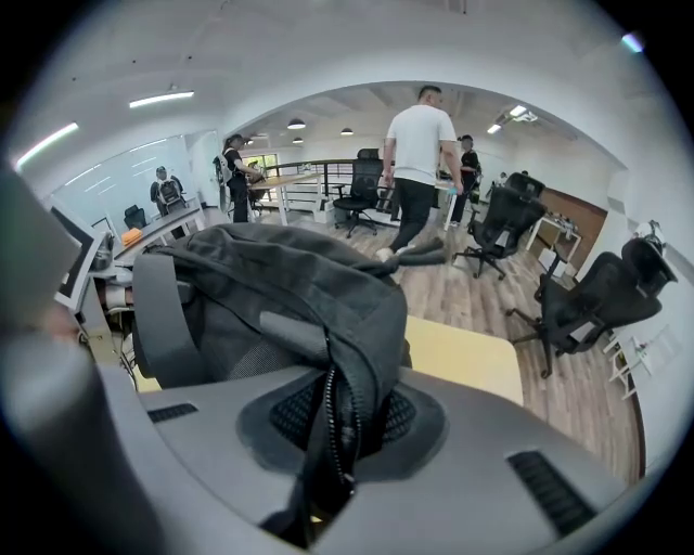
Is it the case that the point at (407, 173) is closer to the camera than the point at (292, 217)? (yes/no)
yes
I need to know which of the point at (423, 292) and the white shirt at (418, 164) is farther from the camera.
point at (423, 292)
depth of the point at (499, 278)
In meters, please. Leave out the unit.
1.543
